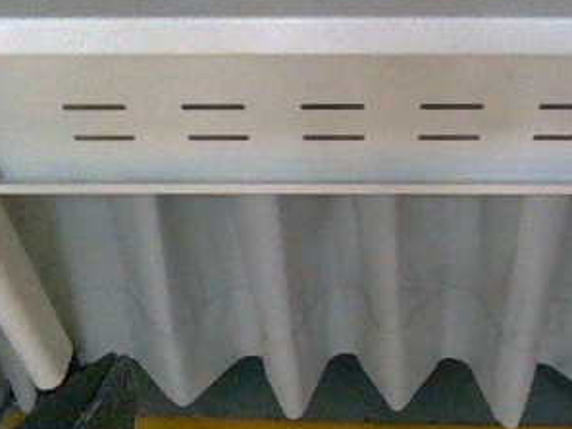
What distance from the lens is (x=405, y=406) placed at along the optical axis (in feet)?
2.65

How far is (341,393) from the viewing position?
2.693 ft

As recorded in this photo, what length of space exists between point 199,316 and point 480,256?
0.968ft

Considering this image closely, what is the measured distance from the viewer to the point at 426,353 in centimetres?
75.5

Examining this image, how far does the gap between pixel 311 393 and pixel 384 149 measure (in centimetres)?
32.1

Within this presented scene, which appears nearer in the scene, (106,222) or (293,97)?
(293,97)

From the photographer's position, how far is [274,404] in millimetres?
847

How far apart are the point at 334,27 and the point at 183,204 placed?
1.261 feet

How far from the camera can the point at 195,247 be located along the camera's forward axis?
758 mm

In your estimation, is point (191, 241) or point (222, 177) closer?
point (222, 177)

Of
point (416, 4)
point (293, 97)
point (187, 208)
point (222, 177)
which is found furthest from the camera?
point (187, 208)

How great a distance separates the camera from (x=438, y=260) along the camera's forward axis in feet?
2.25

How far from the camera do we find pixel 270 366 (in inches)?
29.91

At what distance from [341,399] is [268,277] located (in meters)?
0.20

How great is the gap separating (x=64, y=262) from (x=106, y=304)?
2.52 inches

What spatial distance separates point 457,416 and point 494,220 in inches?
10.85

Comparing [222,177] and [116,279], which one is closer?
[222,177]

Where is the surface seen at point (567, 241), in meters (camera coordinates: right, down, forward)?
(0.258, 0.025, 0.684)

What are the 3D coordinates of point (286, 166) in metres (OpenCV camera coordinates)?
(0.001, -0.037, 0.593)

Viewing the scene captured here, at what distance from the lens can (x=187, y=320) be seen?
0.78 meters

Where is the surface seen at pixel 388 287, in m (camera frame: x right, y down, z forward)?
(0.092, 0.066, 0.688)

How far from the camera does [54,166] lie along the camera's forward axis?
58.5 cm

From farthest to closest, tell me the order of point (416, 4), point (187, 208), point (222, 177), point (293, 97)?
point (187, 208), point (222, 177), point (293, 97), point (416, 4)
